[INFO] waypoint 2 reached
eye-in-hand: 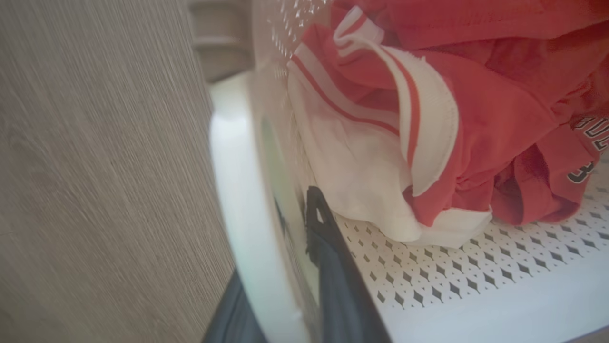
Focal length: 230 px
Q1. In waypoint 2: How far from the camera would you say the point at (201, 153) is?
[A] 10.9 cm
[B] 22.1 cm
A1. B

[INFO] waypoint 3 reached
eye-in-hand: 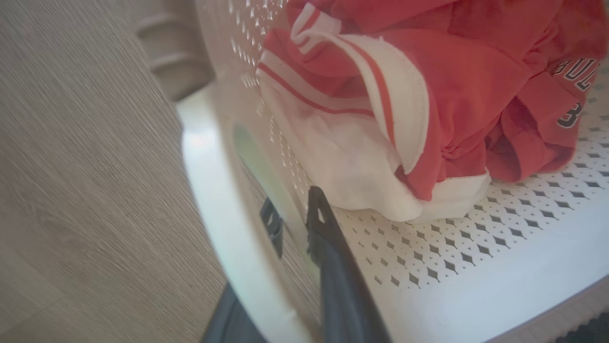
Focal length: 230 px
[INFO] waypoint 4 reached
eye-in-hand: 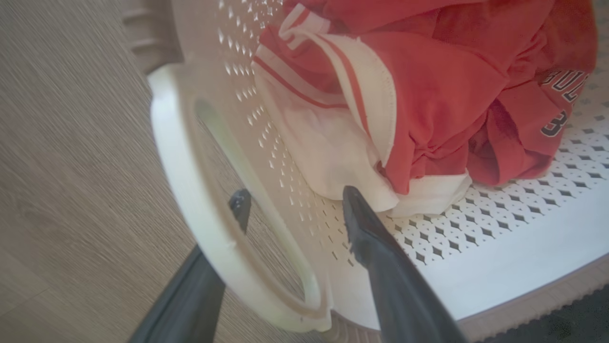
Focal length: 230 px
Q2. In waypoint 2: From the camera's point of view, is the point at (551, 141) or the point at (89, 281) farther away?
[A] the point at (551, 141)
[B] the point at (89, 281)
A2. B

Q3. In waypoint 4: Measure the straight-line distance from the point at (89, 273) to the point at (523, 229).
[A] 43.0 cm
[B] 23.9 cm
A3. A

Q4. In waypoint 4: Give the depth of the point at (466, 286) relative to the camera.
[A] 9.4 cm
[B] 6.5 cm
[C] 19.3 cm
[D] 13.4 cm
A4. D

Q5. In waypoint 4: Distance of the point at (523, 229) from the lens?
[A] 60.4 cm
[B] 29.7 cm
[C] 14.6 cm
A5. C

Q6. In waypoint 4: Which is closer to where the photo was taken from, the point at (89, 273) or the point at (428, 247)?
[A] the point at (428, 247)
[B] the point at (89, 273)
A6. A

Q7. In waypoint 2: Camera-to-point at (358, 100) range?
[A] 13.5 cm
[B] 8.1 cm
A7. A

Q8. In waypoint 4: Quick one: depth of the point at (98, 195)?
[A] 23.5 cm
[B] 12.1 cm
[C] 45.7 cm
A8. A

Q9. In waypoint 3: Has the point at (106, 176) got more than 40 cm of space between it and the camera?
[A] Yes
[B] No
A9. B

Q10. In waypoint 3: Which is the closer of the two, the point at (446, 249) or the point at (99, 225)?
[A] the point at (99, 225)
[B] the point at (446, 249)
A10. B

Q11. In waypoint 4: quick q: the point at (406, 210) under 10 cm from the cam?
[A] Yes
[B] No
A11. B

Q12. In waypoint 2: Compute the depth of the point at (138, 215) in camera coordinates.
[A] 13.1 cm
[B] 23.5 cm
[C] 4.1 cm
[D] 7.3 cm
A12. B

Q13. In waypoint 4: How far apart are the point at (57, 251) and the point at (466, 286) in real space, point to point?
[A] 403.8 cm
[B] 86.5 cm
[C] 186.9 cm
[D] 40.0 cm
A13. D

